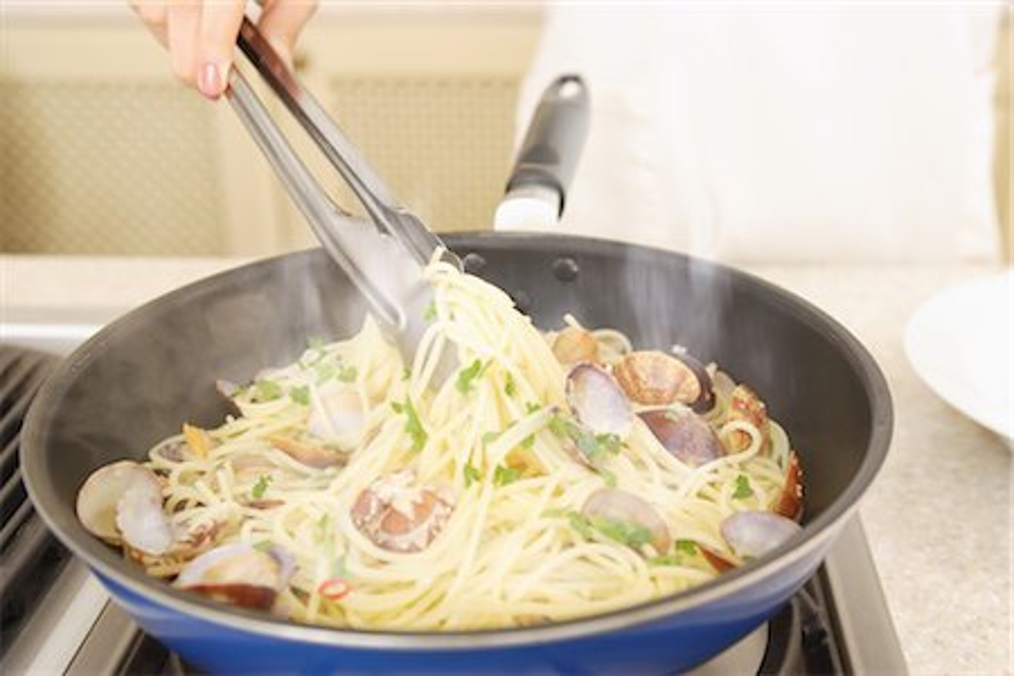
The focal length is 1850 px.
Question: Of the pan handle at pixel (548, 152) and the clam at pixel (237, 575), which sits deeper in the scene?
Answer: pan handle

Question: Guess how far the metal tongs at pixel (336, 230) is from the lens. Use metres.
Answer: 0.645

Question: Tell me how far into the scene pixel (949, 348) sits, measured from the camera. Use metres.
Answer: 0.740

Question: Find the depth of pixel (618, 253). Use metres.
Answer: 0.693

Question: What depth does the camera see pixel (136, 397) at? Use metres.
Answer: 0.647

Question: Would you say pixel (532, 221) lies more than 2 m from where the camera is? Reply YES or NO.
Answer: NO

